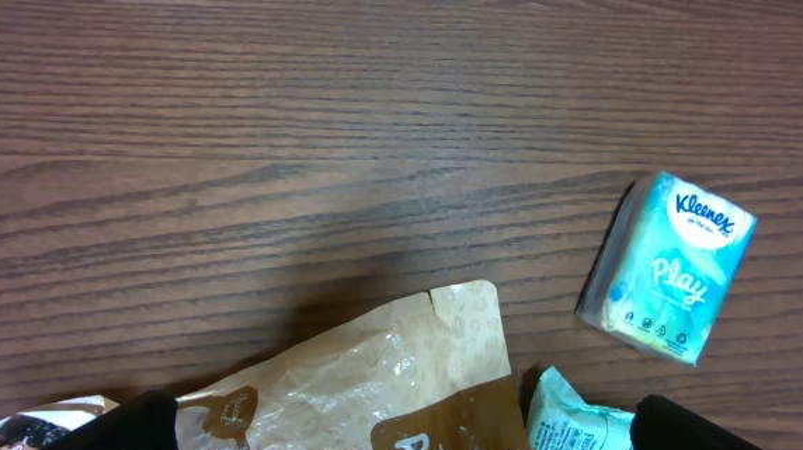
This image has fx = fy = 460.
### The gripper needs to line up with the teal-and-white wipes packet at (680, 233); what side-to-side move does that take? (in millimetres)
114 millimetres right

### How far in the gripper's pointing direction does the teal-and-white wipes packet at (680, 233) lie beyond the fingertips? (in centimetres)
11.1 centimetres

